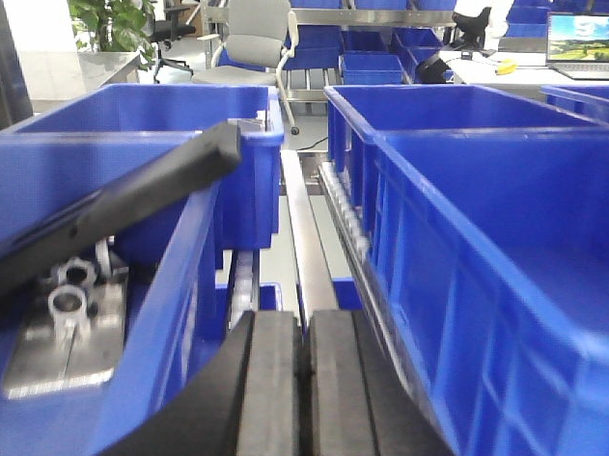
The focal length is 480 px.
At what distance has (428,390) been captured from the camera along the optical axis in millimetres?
395

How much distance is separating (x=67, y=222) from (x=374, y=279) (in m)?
0.348

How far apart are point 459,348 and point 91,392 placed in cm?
28.3

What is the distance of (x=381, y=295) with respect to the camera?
1.831 feet

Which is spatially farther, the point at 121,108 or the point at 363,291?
the point at 121,108

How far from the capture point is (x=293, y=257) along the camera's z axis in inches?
24.31

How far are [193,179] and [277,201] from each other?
0.205 meters

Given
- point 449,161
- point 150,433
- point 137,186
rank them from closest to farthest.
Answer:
point 150,433 < point 137,186 < point 449,161

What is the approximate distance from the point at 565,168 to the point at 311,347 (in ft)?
2.058

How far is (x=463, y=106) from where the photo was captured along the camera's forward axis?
0.967 m

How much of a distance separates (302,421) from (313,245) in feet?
1.830

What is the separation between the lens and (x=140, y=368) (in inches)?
7.93

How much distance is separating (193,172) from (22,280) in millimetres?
188

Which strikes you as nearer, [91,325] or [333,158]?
[91,325]

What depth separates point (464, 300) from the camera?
1.092 ft

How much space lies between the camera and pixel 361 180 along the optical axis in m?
0.664

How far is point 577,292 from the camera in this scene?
56.7 centimetres

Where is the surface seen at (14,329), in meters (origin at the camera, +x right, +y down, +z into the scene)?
(-0.269, 0.094, 0.448)

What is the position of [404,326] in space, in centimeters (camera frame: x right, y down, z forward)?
(9.9, 9.7, 48.4)

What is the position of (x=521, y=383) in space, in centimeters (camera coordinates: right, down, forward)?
(11.2, 8.0, 25.7)

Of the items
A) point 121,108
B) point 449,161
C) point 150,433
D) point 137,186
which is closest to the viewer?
point 150,433

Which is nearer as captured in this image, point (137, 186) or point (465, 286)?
point (465, 286)

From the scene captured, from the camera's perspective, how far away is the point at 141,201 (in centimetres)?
42.4
